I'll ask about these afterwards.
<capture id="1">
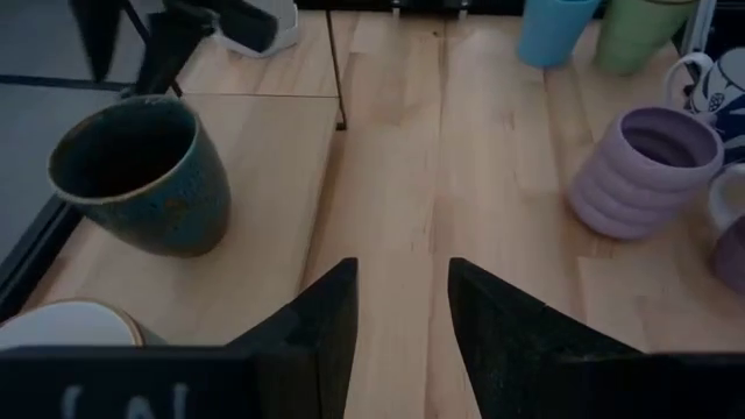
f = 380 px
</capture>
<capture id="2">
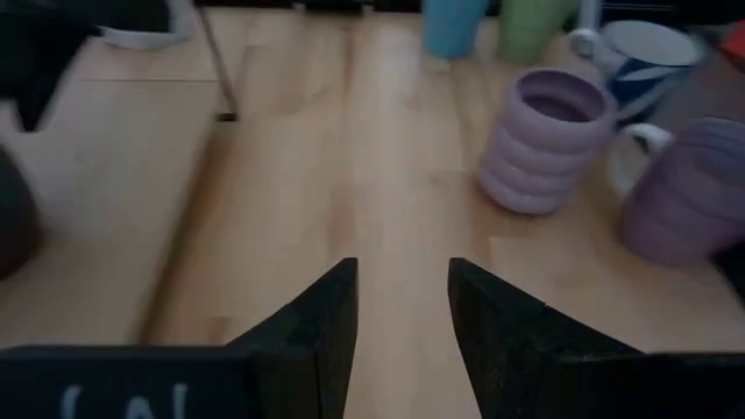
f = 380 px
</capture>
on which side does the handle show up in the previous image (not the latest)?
right

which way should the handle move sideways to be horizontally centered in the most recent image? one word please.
left

